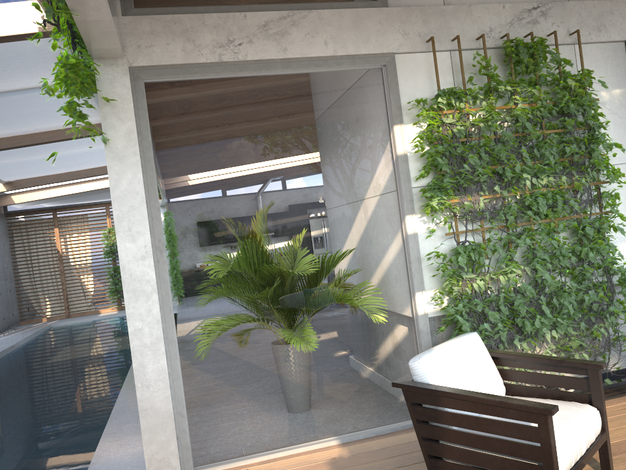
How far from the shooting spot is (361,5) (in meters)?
4.07

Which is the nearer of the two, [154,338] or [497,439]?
[497,439]

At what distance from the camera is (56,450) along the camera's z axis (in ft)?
16.0

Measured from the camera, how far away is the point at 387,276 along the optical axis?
410 centimetres

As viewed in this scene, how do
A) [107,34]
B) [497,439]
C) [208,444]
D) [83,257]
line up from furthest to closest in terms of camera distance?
[83,257] → [208,444] → [107,34] → [497,439]

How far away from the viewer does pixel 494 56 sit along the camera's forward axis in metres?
4.32

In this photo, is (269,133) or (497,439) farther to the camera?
(269,133)

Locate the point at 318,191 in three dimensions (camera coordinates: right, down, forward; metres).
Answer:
(0.04, -0.30, 4.00)

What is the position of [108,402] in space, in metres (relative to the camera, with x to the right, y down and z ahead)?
(-2.22, 1.82, 6.30)

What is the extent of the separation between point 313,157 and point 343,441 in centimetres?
196

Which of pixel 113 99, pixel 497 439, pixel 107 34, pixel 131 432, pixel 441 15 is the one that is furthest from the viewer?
pixel 131 432

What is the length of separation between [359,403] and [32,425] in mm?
3656

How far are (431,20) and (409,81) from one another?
473 millimetres

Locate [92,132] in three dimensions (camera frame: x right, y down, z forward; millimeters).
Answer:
(-1263, -589, 3317)

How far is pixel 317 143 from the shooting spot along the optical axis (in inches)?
158

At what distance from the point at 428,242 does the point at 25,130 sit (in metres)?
6.74

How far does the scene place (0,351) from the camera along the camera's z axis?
435 inches

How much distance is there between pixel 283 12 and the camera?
3.92 metres

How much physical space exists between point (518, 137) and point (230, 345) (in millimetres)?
2509

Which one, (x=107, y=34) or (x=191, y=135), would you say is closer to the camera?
(x=107, y=34)

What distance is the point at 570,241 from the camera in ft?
13.6

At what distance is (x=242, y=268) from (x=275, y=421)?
106 cm

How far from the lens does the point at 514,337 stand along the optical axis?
13.6 feet
